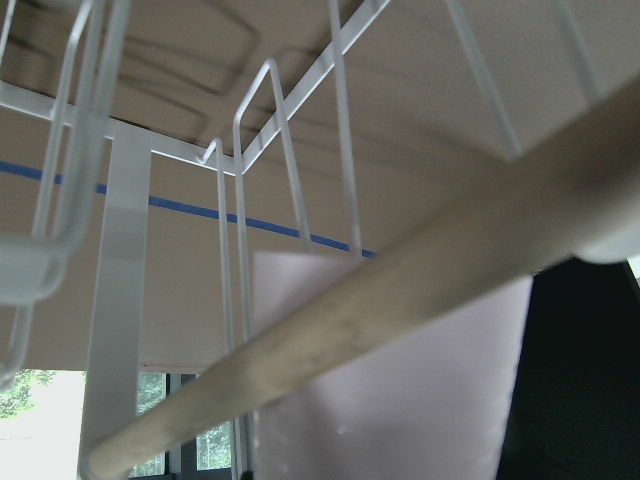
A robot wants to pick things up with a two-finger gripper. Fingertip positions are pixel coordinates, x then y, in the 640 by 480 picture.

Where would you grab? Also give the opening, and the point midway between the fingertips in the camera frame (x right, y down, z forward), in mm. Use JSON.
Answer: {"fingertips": [[224, 225], [263, 218]], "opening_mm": 26, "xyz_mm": [-50, -11, 298]}

